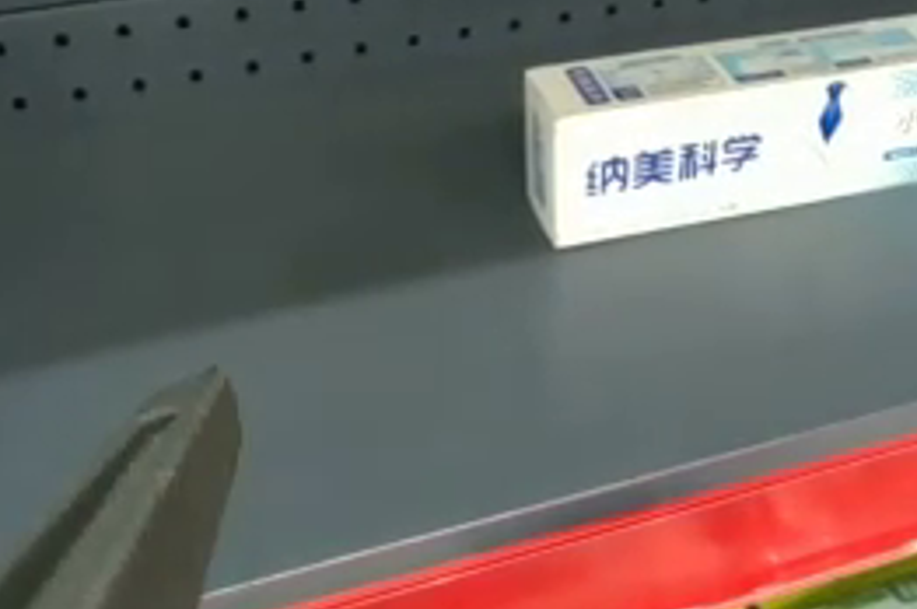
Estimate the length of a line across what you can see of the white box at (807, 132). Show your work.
Real span: about 6.6 cm
Opposite edges: (793, 32), (817, 201)
Span in pixels = sqrt((817 - 793)^2 + (201 - 32)^2) = 171 px
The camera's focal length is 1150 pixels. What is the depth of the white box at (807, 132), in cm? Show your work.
Depth = focal length * real span / span in pixels = 1150 * 6.6 / 171 = 44.4 cm
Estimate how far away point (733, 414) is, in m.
0.367
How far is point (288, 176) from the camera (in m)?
0.479
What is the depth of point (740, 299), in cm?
41.5
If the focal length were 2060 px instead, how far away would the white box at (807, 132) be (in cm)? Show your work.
Depth = focal length * real span / span in pixels = 2060 * 6.6 / 171 = 79.5 cm
